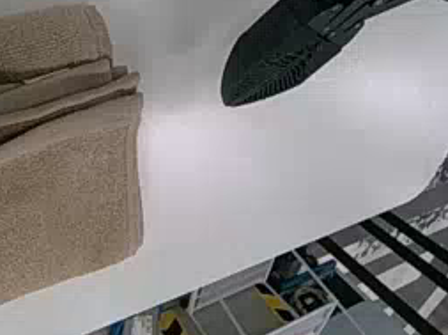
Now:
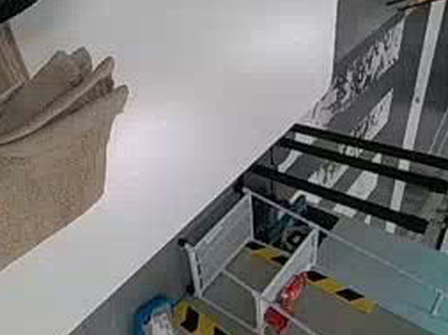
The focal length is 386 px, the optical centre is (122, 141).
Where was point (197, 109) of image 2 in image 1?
[265, 181]
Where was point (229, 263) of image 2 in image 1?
[231, 295]
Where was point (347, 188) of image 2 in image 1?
[381, 272]
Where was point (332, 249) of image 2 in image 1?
[341, 329]
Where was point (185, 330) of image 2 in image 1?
out of view
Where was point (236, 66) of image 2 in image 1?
[327, 149]
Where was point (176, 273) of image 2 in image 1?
hidden
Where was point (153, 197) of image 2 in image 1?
[181, 252]
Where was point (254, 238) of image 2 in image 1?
[266, 281]
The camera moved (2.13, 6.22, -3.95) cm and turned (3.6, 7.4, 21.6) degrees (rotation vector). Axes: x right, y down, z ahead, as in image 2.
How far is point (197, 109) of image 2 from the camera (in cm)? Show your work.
Same point in image 1: (265, 181)
Lens distortion: small
Corrected for the turn = (265, 181) rotated by (-3.6, -7.4, -21.6) degrees = (221, 158)
Disparity in y = 158 − 109 = 49 px
Pixels from centre = 158 − 141 = 17 px
Depth = (focal length × move down − pixels from centre × move ahead) ÷ disparity = (386 × 6.22 − 17 × (-3.95)) ÷ 49 = (2400.92 − (-67.15)) ÷ 49 = 2468.07 ÷ 49 = 50.4 cm
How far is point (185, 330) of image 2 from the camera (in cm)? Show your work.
Same point in image 1: out of view, so can't triangulate
Estimated depth ≈ 214.7 cm
